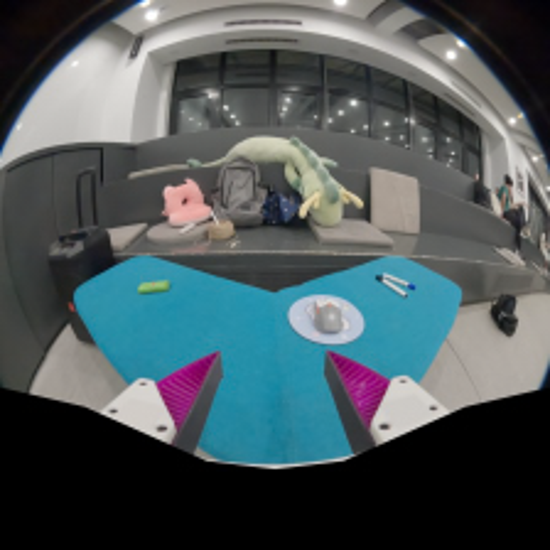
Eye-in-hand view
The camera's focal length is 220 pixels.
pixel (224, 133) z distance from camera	161.2cm.
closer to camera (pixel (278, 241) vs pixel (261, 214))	Pixel (278, 241).
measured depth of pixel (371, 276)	76.7cm.
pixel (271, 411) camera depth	31.1cm.
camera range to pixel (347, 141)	167.8cm.
